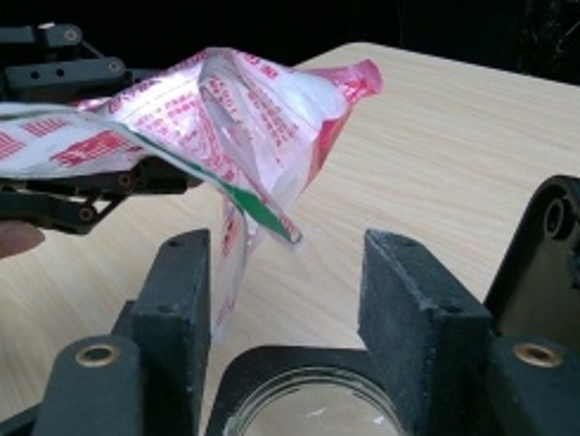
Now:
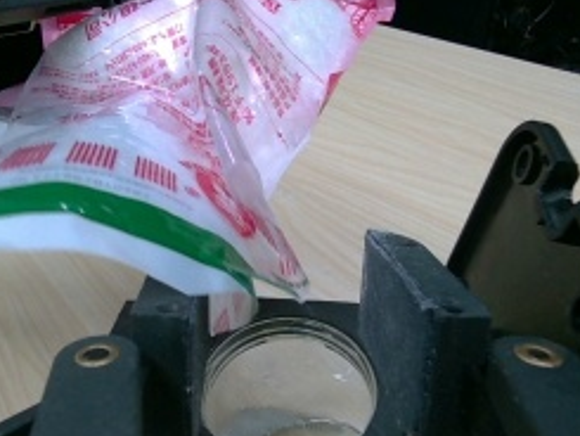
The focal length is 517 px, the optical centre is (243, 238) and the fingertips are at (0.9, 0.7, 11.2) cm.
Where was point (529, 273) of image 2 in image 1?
[564, 335]
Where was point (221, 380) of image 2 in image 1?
[252, 430]
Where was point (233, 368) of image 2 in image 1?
[266, 415]
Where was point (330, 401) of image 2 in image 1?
out of view
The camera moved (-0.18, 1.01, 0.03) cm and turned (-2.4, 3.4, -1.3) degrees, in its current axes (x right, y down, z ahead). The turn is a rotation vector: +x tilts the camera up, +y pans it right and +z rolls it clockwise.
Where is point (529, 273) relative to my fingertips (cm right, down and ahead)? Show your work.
Same point in image 1: (564, 335)
Lens distortion: small
Corrected for the turn = (564, 335) rotated by (2.4, -3.4, 1.3) degrees = (519, 316)
Shift in y = 316 − 273 = 43 px
Pixels from centre = 316 − 238 = 78 px
Depth = (focal length × move down − pixels from centre × move ahead) / shift = (517 × 1.01 − 78 × 0.03) / 43 = (522.17 − 2.34) / 43 = 519.83 / 43 = 12.1 cm
Right of the camera = (x − centre x) × depth / focal length = (529 − 243) × 12.1 / 517 = 6.7 cm
Down from the camera = (y − centre y) × depth / focal length = (273 − 238) × 12.1 / 517 = 0.8 cm
Offset = (right, down, depth) − fingertips = (6.7, 0.8, 12.1) − (0.9, 0.7, 11.2) = (5.8, 0.1, 0.9) cm
Is that point where the fingertips would close? no
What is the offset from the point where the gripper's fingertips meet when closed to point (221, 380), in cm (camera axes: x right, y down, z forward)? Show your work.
Same point in image 1: (252, 430)
Lens distortion: small
Corrected for the turn = (252, 430) rotated by (2.4, -3.4, 1.3) degrees = (217, 406)
Shift in y = 406 − 380 = 26 px
Pixels from centre = 406 − 238 = 168 px
Depth = (focal length × move down − pixels from centre × move ahead) / shift = (517 × 1.01 − 168 × 0.03) / 26 = (522.17 − 5.04) / 26 = 517.13 / 26 = 19.9 cm
Right of the camera = (x − centre x) × depth / focal length = (221 − 243) × 19.9 / 517 = -0.8 cm
Down from the camera = (y − centre y) × depth / focal length = (380 − 238) × 19.9 / 517 = 5.5 cm
Offset = (right, down, depth) − fingertips = (-0.8, 5.5, 19.9) − (0.9, 0.7, 11.2) = (-1.7, 4.8, 8.7) cm
Is that point where the fingertips would close? no
